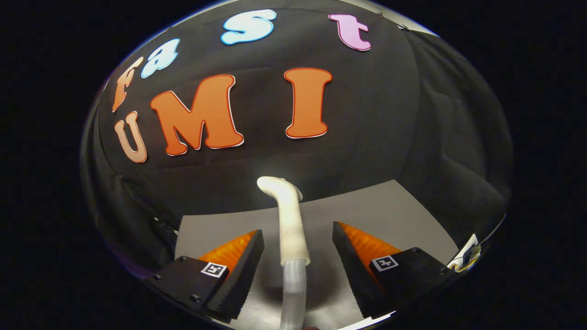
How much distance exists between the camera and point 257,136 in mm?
551

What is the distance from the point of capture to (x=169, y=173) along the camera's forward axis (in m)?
0.530

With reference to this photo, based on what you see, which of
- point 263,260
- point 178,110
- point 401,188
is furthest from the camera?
point 178,110

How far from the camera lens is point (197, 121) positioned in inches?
17.48

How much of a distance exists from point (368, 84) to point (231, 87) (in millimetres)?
568

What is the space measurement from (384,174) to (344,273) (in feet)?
2.735

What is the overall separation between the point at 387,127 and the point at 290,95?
1.703 feet

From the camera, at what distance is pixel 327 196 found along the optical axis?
791 mm

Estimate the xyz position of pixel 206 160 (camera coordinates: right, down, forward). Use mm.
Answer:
(-386, -50, 550)

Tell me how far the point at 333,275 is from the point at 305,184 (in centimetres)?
58.0

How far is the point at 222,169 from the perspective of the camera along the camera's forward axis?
1.941 feet

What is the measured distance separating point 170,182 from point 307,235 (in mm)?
740

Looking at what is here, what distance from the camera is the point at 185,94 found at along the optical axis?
36.8 cm

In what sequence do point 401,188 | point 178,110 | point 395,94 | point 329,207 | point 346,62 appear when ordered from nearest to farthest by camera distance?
1. point 329,207
2. point 401,188
3. point 178,110
4. point 346,62
5. point 395,94

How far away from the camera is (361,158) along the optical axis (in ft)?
2.345

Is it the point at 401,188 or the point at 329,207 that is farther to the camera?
the point at 401,188

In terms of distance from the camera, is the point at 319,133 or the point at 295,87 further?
the point at 319,133

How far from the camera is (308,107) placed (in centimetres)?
53.1

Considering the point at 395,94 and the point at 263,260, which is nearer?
the point at 263,260

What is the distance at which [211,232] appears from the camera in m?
0.210

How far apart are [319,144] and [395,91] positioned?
0.537 metres

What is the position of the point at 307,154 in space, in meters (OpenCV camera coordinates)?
(0.041, -0.081, 0.642)

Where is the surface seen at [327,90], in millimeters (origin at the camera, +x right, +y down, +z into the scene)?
(117, -364, 503)
